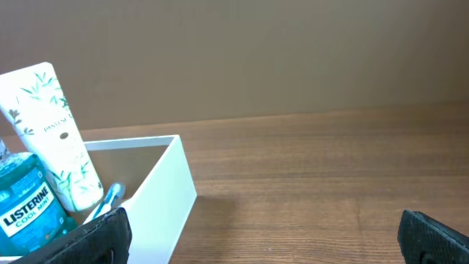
Operator: I'm aiming for the mouthwash bottle at (35,221): left or right from here? Return JSON.
Robot: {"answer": "left"}
Operator: remaining end effector advance to the tube at (33,103)? (in mm) Roughly is fine. Return JSON.
Robot: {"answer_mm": 219}
Operator: What forward distance along the approach axis separates the fingertips from the box at (140,162)? (in mm) Roughly is fine. Return JSON.
Robot: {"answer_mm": 254}
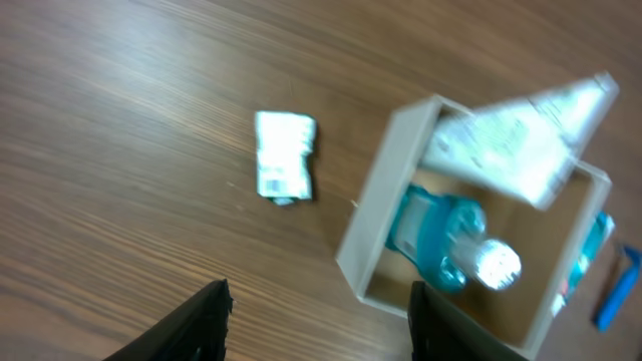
Operator: I'm aiming for the blue mouthwash bottle at (437,236): left or right from here? Return JSON.
Robot: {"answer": "right"}
Operator: remaining end effector advance to the blue mouthwash bottle at (437,236)? (in mm) Roughly is fine. Return JSON.
Robot: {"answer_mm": 134}
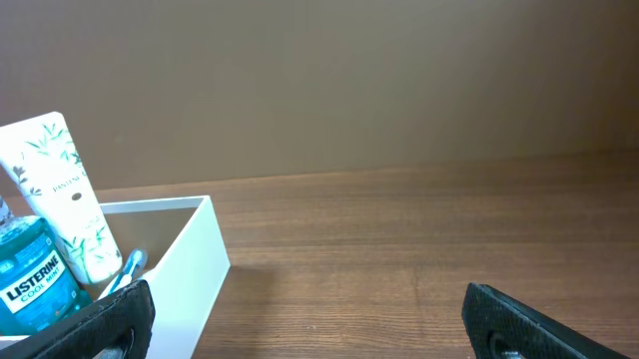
Operator: I'm aiming for the tube at (41,161): left or right from here? Return JSON.
Robot: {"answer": "left"}
Operator: remaining end effector advance to the tube at (41,161)? (in mm) Roughly is fine. Return JSON.
Robot: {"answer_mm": 218}
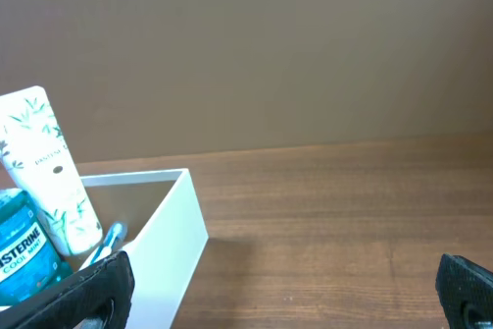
Operator: I'm aiming for the tube at (23,133): left or right from here? Return JSON.
Robot: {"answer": "left"}
Operator: remaining end effector advance to the box at (169,236)? (in mm) Roughly is fine. Return JSON.
Robot: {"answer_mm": 171}
